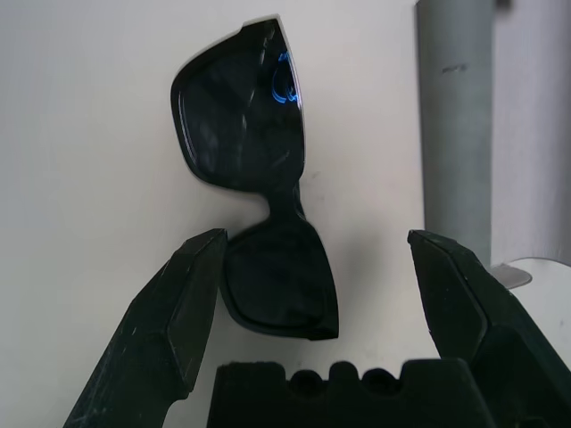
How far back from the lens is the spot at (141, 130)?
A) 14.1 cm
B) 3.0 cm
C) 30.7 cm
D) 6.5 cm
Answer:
A)
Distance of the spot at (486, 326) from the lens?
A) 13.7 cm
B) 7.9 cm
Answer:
B)
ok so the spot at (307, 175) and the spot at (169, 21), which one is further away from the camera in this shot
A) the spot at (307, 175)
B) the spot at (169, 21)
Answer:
A)
